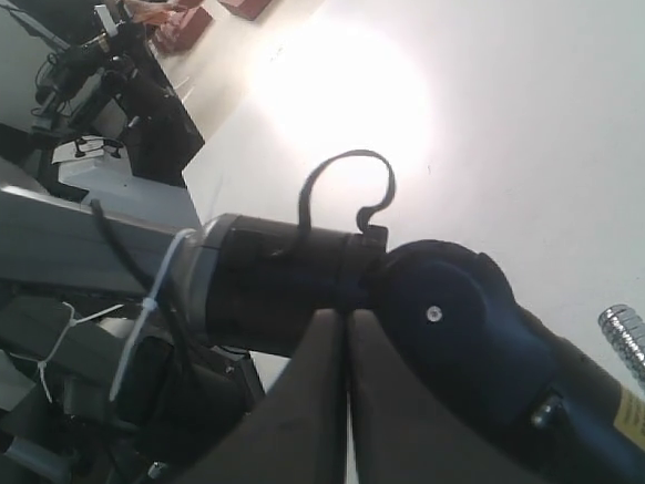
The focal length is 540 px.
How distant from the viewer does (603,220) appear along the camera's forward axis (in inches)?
16.30

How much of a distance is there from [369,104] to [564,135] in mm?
283

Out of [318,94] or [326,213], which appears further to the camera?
[318,94]

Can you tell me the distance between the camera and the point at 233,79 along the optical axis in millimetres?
1175

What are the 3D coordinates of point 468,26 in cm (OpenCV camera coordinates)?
(17.5, -26.0, 64.9)

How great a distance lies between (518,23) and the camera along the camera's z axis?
0.59 meters

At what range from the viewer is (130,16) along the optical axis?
1.27 metres

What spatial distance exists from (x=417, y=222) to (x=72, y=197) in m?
1.34

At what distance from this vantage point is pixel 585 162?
1.474ft

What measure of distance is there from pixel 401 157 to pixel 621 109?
0.728 ft

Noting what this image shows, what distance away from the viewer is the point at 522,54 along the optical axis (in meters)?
0.56

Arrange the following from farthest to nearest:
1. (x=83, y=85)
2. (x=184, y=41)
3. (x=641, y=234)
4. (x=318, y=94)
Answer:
(x=184, y=41)
(x=83, y=85)
(x=318, y=94)
(x=641, y=234)

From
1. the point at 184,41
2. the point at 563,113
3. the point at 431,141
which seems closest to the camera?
the point at 563,113

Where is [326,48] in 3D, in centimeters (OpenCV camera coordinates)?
(0.6, -31.2, 86.8)

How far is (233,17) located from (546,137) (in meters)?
1.14

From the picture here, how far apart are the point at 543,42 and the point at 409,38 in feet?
0.70

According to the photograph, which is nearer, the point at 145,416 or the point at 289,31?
the point at 145,416

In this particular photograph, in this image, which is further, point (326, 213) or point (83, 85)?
point (83, 85)

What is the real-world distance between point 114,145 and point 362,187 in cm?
140.0

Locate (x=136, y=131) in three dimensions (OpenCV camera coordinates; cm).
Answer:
(-47.6, -28.5, 140.1)

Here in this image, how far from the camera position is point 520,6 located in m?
0.61

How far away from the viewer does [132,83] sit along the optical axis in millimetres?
1333

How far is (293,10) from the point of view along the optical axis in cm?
113.7
